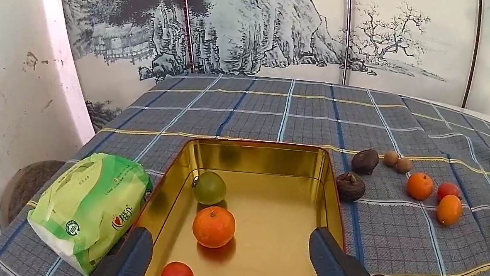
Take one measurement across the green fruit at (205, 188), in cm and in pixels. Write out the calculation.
True size: about 3.7 cm
Edges: (193, 188), (226, 188)
Size in pixels = 226 - 193 = 33 px
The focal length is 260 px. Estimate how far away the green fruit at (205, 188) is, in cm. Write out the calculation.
Distance from the camera = focal length * true size / size in pixels = 260 * 3.7 / 33 = 29.2 cm
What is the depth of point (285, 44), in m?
0.71
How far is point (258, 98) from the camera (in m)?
0.56
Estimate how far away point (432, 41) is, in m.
0.56
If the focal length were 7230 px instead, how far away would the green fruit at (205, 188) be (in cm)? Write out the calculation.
Distance from the camera = focal length * true size / size in pixels = 7230 * 3.7 / 33 = 810.6 cm
